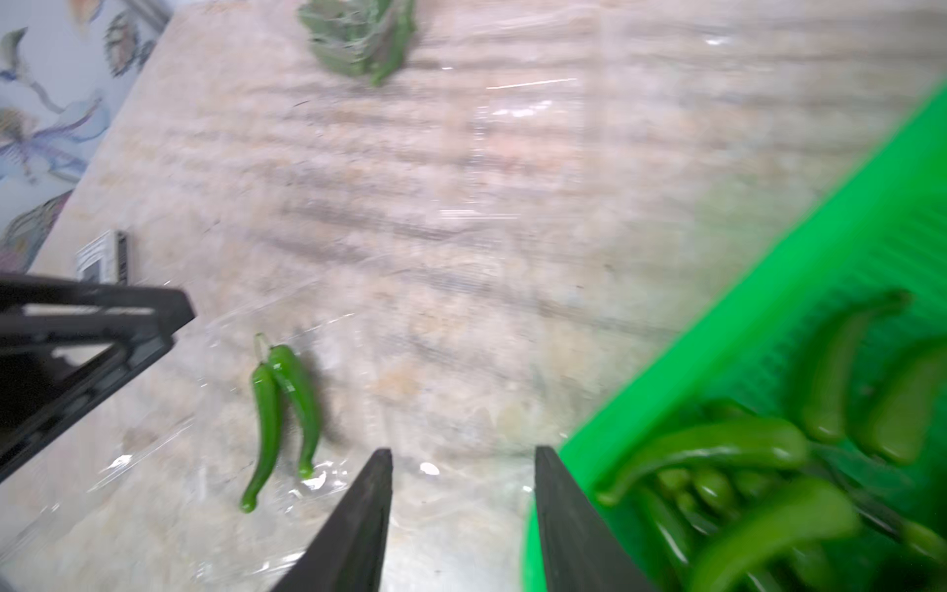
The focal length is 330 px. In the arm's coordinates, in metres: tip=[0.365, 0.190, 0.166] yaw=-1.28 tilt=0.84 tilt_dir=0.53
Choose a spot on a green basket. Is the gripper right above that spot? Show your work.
Green basket: at (817, 262)
Spot straight below the gripper: (519, 436)
Error right in the image ≈ 0.137 m
Error up in the image ≈ 0.072 m
Image right, in the arm's axes = (cos(yaw), sin(yaw)) = (cos(-1.28), sin(-1.28)) = (0.287, -0.958)
Image up, in the arm's axes = (-sin(yaw), cos(yaw)) = (0.958, 0.287)
Move = error right · image right + error up · image up = 0.137 · (0.287, -0.958) + 0.072 · (0.958, 0.287) = (0.108, -0.111) m
Goal = tip + move = (0.365, 0.190) + (0.108, -0.111) = (0.473, 0.079) m
Length of the move = √(0.108² + (-0.111)²) = 0.155 m
Lined up (within 0.02 m)? 0.155 ≥ 0.02, so no
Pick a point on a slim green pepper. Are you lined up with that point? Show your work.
Slim green pepper: at (261, 379)
Spot straight below the gripper: (519, 436)
Error right in the image ≈ -0.211 m
Error up in the image ≈ 0.038 m
Image right, in the arm's axes = (cos(yaw), sin(yaw)) = (cos(-1.28), sin(-1.28)) = (0.287, -0.958)
Image up, in the arm's axes = (-sin(yaw), cos(yaw)) = (0.958, 0.287)
Move = error right · image right + error up · image up = -0.211 · (0.287, -0.958) + 0.038 · (0.958, 0.287) = (-0.024, 0.213) m
Goal = tip + move = (0.365, 0.190) + (-0.024, 0.213) = (0.341, 0.403) m
Length of the move = √((-0.024)² + 0.213²) = 0.214 m
Lined up (within 0.02 m)? 0.214 ≥ 0.02, so no
